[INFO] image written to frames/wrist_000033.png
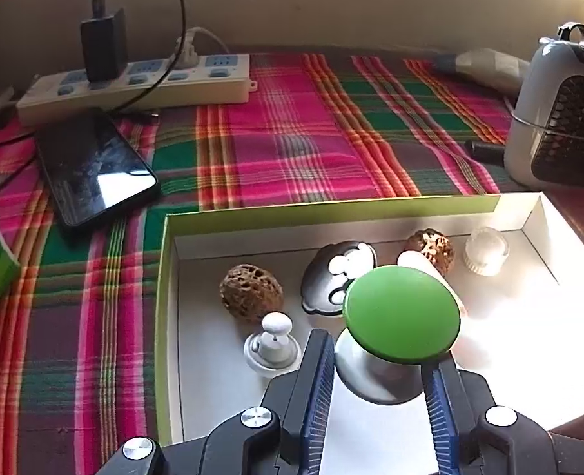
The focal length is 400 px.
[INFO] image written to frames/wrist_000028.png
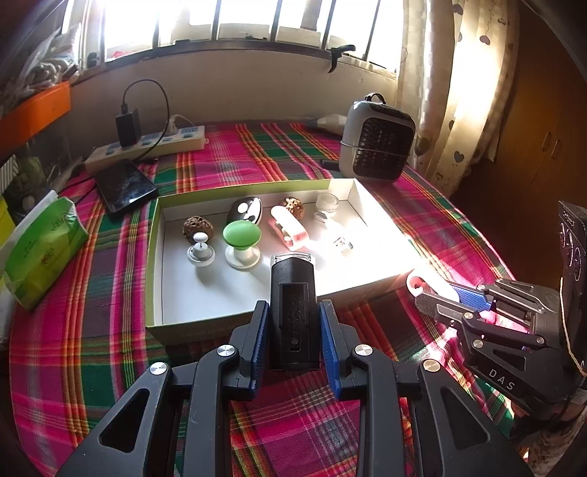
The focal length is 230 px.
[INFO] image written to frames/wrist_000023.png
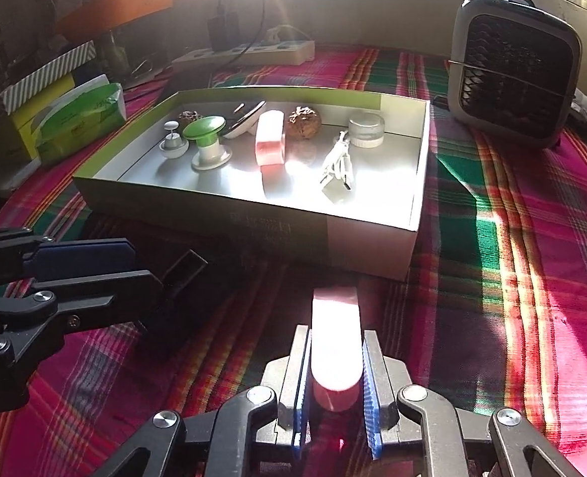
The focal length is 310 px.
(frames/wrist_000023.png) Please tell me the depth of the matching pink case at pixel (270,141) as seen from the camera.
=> Estimated at 8.0 inches.
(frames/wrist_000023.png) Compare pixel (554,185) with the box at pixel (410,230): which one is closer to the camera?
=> Should be the box at pixel (410,230).
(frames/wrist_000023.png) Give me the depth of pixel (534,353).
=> 4.1 inches, roughly.
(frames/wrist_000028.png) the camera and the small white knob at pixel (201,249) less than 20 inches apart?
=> Yes
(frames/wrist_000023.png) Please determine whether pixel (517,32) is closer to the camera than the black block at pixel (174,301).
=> No
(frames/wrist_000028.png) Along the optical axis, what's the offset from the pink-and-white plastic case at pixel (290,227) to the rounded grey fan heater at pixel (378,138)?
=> 2.8 inches farther.
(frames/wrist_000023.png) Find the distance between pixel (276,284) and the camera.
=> 5.9 inches, roughly.
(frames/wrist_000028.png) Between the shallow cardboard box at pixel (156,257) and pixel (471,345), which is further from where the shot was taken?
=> Probably the shallow cardboard box at pixel (156,257).
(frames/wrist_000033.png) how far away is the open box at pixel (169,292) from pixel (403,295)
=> ~4.9 inches
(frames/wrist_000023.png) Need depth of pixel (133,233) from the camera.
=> Roughly 7.5 inches.
